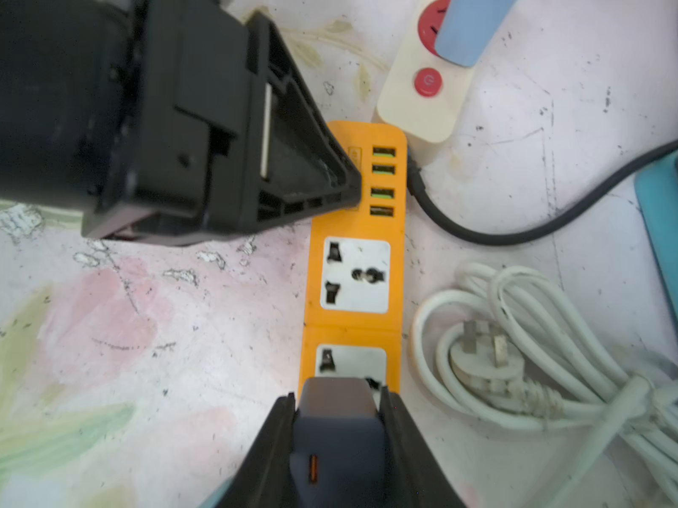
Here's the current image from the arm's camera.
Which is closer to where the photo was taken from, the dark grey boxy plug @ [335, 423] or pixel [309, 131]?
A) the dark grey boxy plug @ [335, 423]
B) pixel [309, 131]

A

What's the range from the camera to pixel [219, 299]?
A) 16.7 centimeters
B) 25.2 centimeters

A

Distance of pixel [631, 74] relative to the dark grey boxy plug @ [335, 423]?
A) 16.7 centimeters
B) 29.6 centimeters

B

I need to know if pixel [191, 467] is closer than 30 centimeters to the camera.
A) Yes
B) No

A

